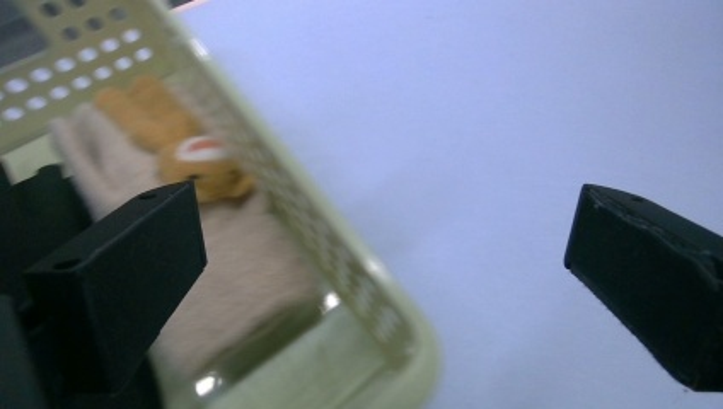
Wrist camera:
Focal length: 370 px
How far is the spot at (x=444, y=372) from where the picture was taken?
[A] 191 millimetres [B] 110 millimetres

A

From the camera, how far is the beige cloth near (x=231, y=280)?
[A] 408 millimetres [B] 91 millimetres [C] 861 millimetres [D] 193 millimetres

D

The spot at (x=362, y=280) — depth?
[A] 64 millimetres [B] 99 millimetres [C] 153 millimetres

C

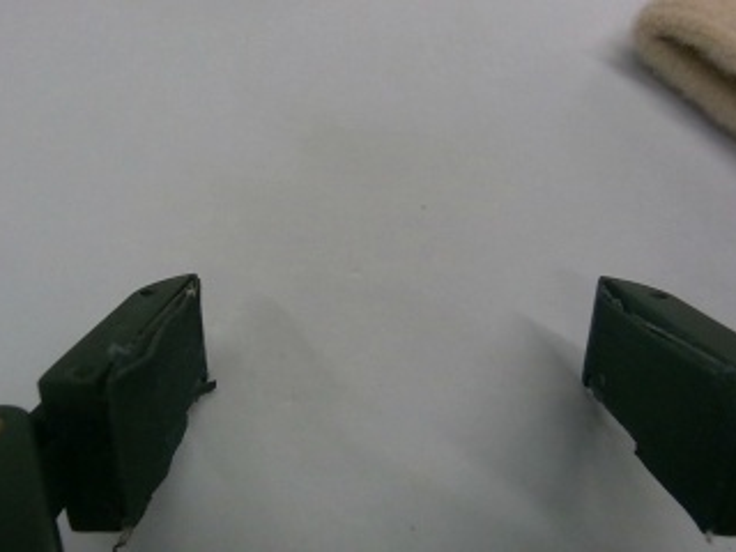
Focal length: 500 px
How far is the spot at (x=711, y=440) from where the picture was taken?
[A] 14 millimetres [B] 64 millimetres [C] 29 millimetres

B

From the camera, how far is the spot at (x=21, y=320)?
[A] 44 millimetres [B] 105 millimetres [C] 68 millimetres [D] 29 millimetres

B

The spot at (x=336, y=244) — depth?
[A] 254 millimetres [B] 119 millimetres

B

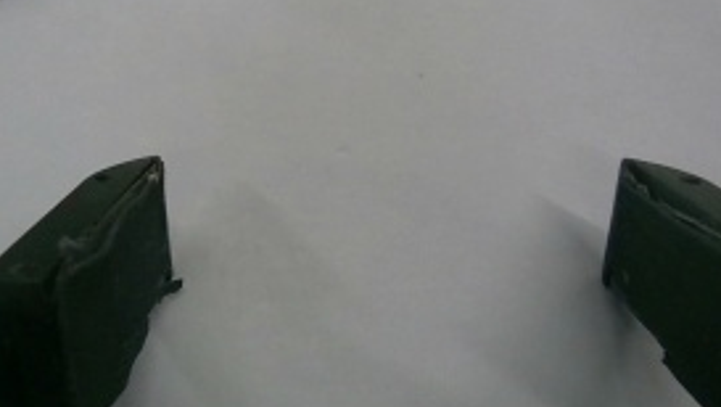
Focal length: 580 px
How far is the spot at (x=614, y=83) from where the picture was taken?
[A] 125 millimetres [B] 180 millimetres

A

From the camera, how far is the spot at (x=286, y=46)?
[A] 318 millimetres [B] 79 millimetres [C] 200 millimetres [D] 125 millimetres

D

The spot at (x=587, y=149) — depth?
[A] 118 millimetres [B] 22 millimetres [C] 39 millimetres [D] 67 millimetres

A

